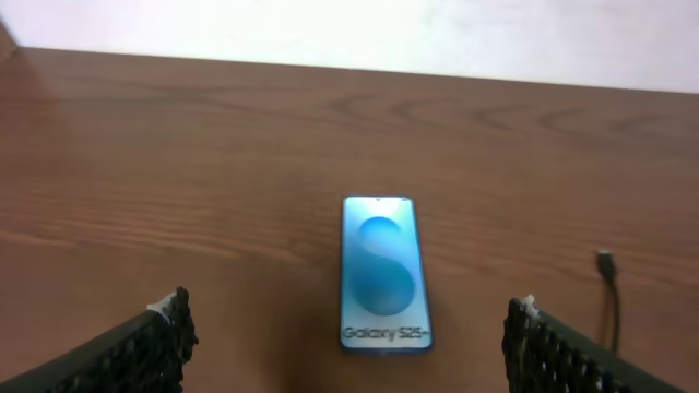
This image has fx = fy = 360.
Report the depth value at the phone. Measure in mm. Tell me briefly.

About 296 millimetres.

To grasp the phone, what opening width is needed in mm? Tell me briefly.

73 millimetres or so.

